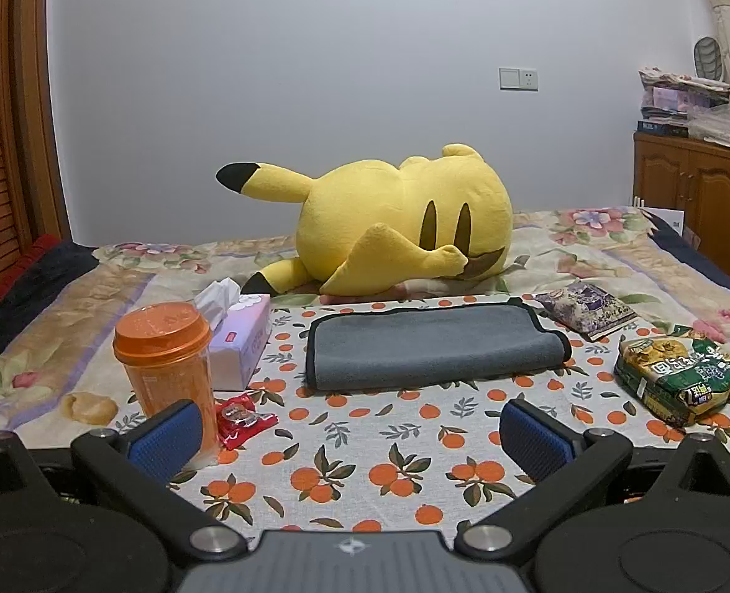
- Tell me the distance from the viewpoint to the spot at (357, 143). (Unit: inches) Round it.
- Approximately 70 inches.
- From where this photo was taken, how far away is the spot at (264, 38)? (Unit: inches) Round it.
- Approximately 62 inches.
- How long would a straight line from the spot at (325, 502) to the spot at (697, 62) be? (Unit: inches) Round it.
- Approximately 97 inches.
